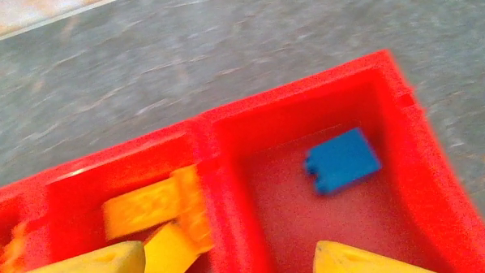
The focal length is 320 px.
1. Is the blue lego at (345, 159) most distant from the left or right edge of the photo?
left
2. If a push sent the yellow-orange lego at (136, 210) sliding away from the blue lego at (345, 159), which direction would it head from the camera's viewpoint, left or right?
left
